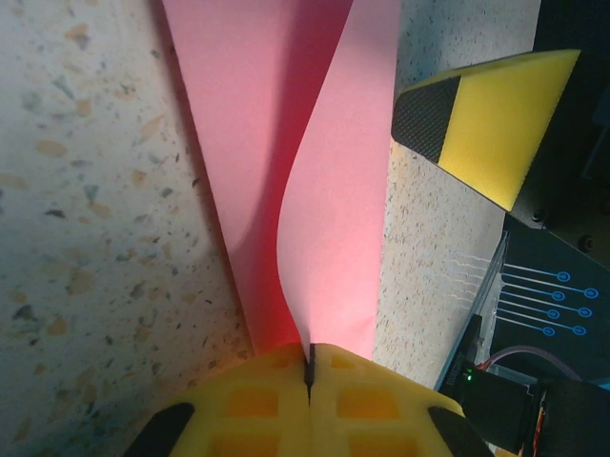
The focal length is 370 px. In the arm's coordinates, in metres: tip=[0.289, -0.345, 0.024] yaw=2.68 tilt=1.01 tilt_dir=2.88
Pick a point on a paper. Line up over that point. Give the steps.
Paper: at (289, 78)
Spot straight below the gripper: (277, 350)
Error right in the image ≈ 0.006 m
Error up in the image ≈ 0.068 m
Image right, in the arm's axes = (cos(yaw), sin(yaw)) = (cos(2.68), sin(2.68)) = (-0.895, 0.445)
Image up, in the arm's axes = (-sin(yaw), cos(yaw)) = (-0.445, -0.895)
Move = error right · image right + error up · image up = 0.006 · (-0.895, 0.445) + 0.068 · (-0.445, -0.895) = (-0.036, -0.058) m
Target = tip + move = (0.289, -0.345) + (-0.036, -0.058) = (0.253, -0.403) m
Distance to move = √((-0.036)² + (-0.058)²) = 0.068 m
Already lined up (within 0.02 m)? 0.068 ≥ 0.02, so no
